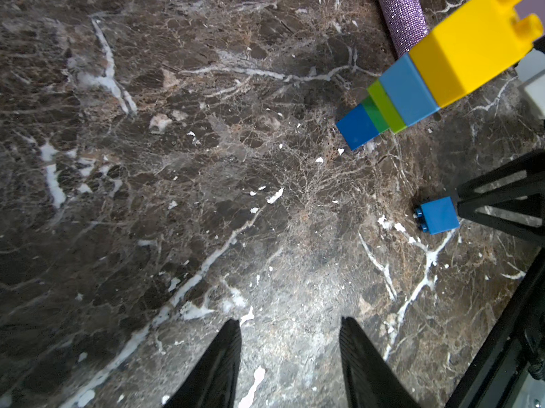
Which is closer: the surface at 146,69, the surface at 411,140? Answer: the surface at 146,69
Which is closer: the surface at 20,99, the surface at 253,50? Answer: the surface at 20,99
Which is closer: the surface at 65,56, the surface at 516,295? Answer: the surface at 65,56
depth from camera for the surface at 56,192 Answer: 5.9 inches
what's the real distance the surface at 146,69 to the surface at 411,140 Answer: 11.1 inches
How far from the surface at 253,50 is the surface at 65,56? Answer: 5.5 inches
